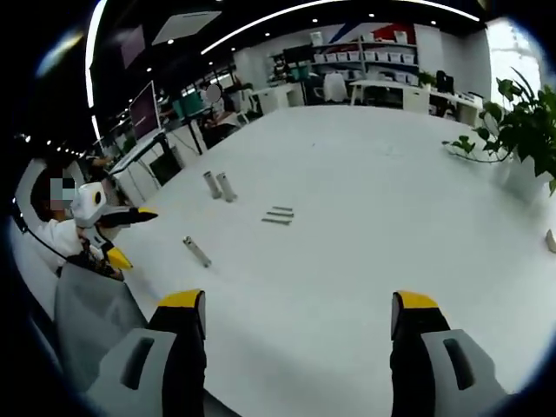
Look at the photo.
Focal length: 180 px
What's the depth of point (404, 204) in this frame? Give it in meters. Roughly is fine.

0.28 meters

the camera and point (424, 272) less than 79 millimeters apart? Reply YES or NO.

NO

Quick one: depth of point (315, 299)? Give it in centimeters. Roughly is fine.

20 centimeters

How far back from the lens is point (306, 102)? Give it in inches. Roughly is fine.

145 inches

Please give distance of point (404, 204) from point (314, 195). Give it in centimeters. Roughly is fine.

17 centimeters

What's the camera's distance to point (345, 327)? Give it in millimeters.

167 millimeters

